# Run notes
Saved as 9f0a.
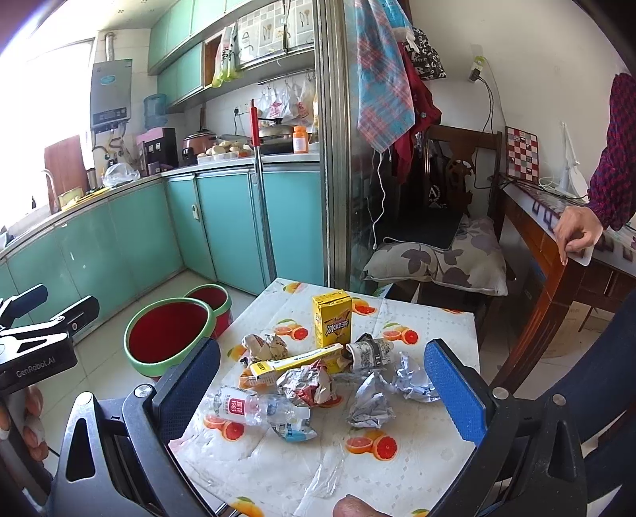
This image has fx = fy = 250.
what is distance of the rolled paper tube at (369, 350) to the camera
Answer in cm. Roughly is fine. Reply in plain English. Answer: Somewhere near 37 cm.
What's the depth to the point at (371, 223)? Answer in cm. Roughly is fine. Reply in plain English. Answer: Its depth is about 84 cm.
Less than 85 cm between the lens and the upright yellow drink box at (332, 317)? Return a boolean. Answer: true
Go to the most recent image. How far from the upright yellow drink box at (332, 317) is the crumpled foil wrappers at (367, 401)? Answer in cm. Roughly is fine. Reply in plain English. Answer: It comes to 14 cm.
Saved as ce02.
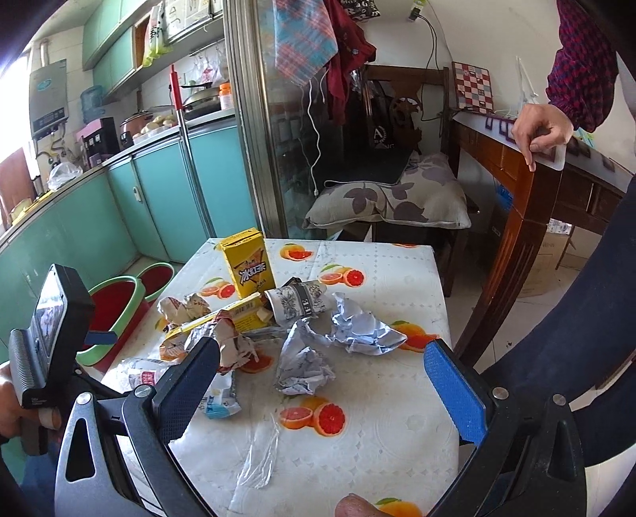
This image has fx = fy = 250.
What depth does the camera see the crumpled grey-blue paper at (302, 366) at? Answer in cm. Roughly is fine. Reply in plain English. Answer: The camera is 26 cm from the crumpled grey-blue paper at (302, 366).
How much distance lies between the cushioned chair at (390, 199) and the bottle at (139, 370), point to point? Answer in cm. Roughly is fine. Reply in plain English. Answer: I'd say 70 cm.
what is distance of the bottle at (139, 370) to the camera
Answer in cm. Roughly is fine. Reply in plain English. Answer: Estimated at 23 cm.
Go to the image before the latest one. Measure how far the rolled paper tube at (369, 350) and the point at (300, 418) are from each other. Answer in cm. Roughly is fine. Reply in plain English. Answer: 15 cm or so.
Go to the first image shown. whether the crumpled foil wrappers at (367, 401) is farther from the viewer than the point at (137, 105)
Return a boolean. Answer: false
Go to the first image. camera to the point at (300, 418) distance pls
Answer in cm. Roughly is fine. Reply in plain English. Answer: 32 cm.
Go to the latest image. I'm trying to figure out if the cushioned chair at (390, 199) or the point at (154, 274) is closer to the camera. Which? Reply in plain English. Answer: the cushioned chair at (390, 199)
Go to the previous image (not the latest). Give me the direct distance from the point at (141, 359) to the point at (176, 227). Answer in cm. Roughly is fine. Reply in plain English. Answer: Straight line: 127 cm.
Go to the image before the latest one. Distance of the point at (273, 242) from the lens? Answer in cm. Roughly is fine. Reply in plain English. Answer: The point at (273, 242) sits about 107 cm away.
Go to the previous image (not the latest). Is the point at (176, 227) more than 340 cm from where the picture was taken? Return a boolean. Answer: false
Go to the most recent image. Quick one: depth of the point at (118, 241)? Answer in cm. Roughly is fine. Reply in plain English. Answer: 125 cm or so.
